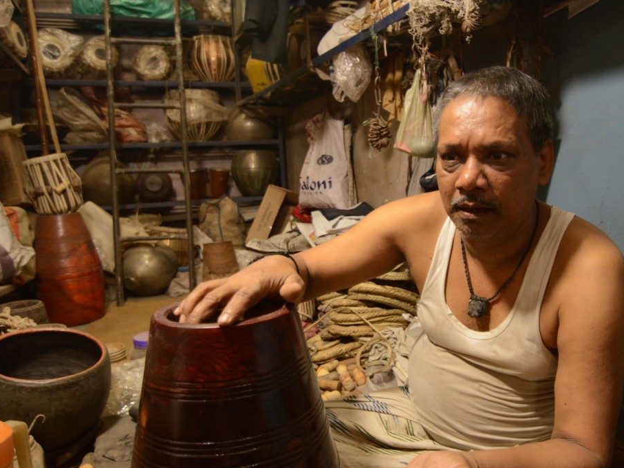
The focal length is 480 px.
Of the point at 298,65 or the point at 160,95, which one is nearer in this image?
the point at 298,65

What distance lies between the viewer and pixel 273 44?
3.68m

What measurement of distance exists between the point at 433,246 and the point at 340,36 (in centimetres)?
222

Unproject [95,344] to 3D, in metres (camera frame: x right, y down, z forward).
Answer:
(-0.96, 0.49, 2.14)

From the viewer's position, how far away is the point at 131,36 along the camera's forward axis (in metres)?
6.07

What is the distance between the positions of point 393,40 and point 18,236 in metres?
3.32

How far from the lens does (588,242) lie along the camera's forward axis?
1.18 meters

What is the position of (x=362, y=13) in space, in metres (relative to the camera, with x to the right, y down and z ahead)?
(0.32, -1.41, 3.08)

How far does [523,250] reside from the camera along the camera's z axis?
4.34 ft

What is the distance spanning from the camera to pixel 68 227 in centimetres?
420

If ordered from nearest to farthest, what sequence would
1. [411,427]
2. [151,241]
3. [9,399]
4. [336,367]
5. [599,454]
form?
[599,454] < [411,427] < [9,399] < [336,367] < [151,241]

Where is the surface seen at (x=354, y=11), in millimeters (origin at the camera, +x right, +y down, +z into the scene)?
(298, -1554, 3374)

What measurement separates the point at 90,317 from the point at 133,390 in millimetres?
2139

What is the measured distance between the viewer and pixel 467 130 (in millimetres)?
1197

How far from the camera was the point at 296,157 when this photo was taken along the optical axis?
598 centimetres

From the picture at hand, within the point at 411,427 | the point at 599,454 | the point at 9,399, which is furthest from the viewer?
the point at 9,399

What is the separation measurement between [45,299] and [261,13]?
2954mm

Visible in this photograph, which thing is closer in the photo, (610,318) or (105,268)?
(610,318)

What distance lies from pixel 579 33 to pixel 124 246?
4567 mm

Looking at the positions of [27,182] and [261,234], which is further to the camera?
[261,234]

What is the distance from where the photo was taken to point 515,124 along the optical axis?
3.85ft

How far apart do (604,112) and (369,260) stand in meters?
1.10

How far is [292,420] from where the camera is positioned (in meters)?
0.90
